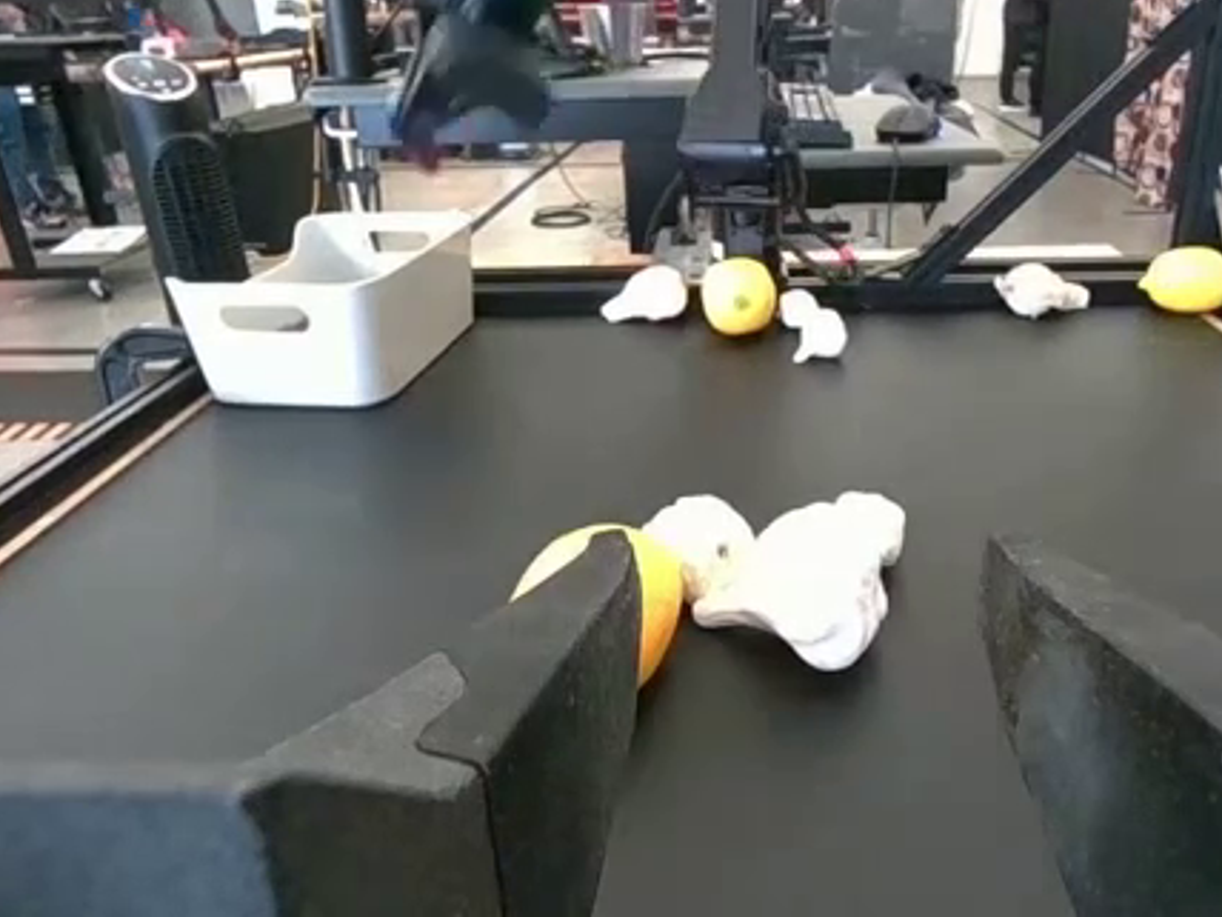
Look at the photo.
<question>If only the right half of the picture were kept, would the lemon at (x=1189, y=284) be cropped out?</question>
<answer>no</answer>
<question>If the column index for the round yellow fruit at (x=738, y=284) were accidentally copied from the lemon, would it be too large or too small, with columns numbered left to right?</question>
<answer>too large</answer>
